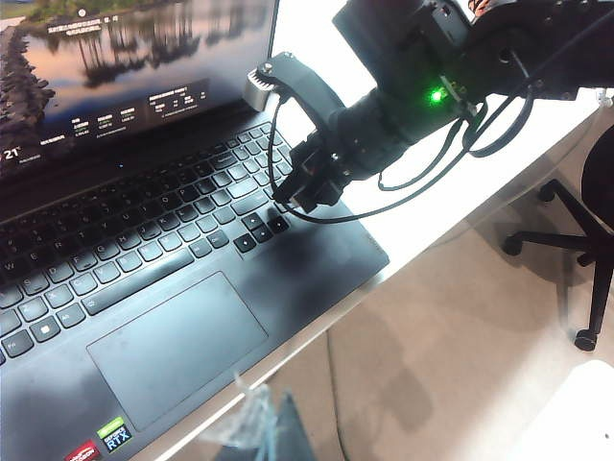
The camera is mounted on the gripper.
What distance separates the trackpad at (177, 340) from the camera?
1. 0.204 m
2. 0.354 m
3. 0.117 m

2

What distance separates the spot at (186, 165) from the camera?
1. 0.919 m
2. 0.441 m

2

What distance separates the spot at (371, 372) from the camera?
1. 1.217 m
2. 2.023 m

1

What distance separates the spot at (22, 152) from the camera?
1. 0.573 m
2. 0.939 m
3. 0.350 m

3

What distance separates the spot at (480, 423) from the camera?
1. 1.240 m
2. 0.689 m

1

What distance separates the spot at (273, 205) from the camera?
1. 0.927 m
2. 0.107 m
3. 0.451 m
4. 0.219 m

3

